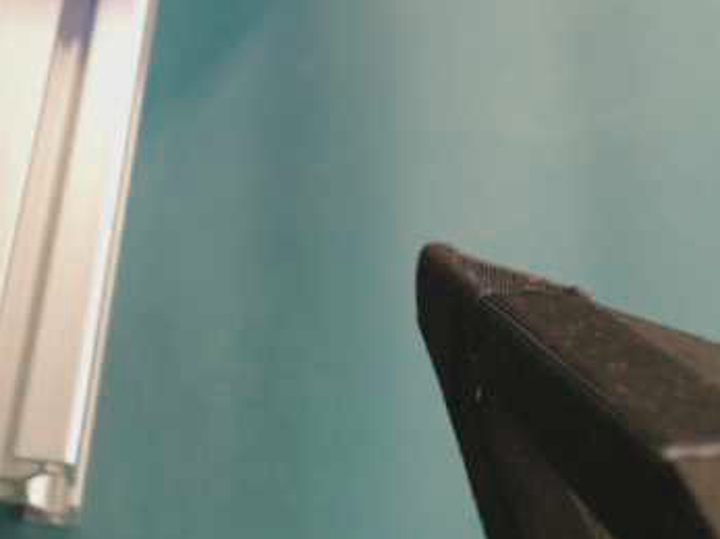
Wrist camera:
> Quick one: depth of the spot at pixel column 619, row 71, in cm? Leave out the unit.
35.6
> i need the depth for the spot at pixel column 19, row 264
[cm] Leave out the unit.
27.5
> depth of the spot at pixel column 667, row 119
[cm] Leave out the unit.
34.9
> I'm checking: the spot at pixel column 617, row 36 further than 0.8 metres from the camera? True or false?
false
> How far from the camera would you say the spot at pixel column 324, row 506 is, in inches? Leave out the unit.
10.7
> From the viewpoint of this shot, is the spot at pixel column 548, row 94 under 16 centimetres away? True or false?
false
